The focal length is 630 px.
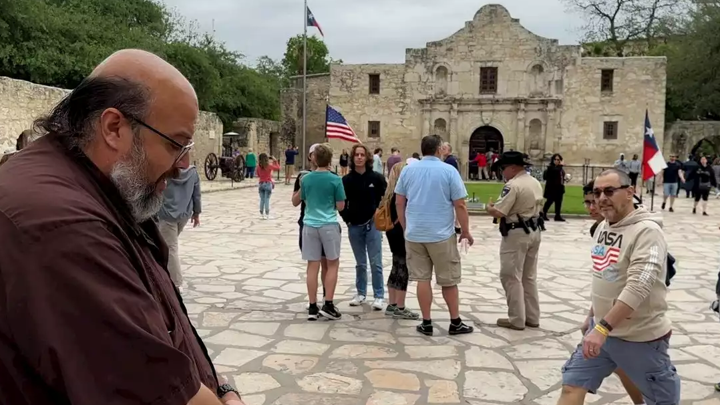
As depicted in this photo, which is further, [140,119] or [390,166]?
[390,166]

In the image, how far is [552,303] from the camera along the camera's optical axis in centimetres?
729

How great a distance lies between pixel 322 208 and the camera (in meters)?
6.22

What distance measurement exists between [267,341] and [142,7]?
28441 mm

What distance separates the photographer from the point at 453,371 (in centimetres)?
492

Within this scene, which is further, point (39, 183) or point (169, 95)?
point (169, 95)

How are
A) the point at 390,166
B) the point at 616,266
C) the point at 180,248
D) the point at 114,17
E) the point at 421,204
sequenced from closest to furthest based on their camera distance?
1. the point at 616,266
2. the point at 421,204
3. the point at 180,248
4. the point at 390,166
5. the point at 114,17

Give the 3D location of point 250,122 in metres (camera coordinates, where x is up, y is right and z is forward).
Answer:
(4.27, -5.88, 33.36)

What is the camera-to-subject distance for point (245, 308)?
6.67 m

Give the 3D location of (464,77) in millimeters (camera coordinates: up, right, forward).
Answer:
(6658, 5548, 33394)

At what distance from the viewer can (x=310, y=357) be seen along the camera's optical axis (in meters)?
5.13

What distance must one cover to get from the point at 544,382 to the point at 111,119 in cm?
414

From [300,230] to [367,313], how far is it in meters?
1.11

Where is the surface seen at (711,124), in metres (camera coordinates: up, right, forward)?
(4.00, 18.07, 32.60)

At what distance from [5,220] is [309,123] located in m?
39.2

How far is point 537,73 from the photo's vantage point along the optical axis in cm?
3297

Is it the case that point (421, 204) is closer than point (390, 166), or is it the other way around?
point (421, 204)

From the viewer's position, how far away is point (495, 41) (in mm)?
32750

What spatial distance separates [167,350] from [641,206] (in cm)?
323

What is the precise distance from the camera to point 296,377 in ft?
15.4

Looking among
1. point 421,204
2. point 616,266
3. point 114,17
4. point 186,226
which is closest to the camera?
point 616,266

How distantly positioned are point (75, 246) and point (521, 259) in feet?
17.5

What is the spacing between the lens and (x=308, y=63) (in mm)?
59663
